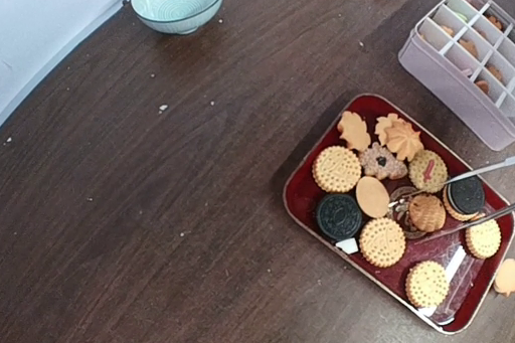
**Would the brown cookie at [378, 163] have to move rightward in the picture to reach its centre?**
no

**Swinging the camera left or right: which one points it more away from the brown cookie?**
left

